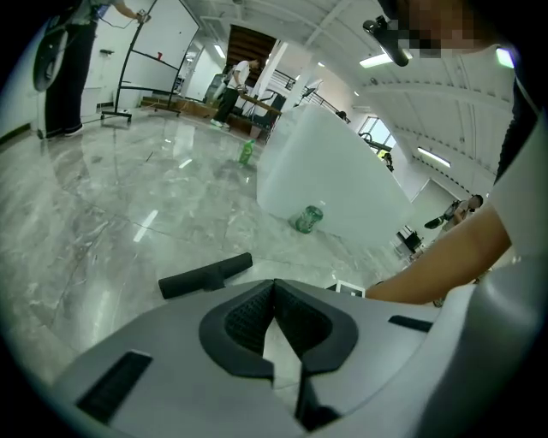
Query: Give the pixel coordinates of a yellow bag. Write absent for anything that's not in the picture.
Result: absent
